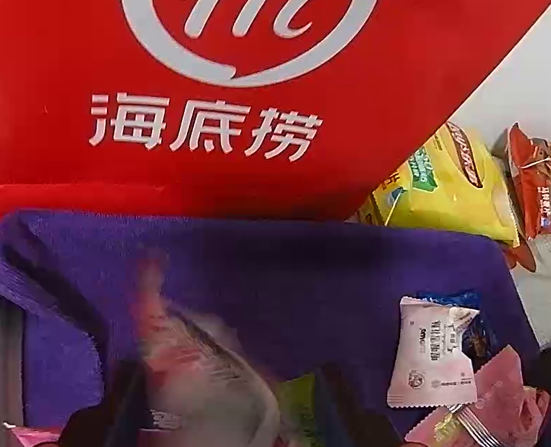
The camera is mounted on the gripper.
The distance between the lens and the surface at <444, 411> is 8.6 in.
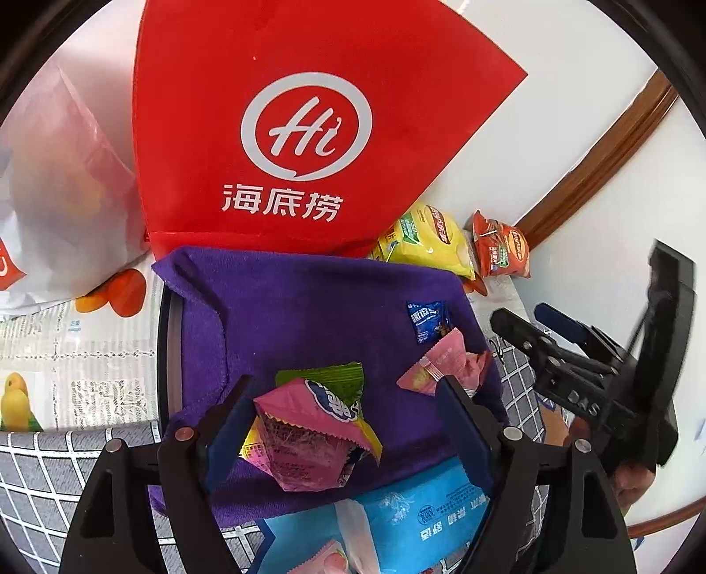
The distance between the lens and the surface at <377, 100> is 5.1 in.
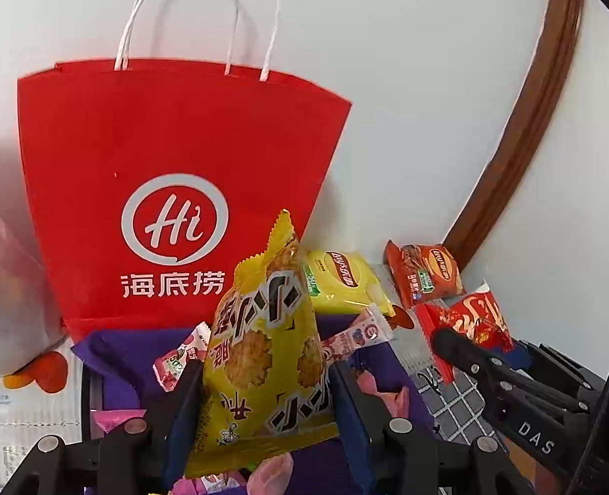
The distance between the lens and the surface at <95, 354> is 8.5 in.
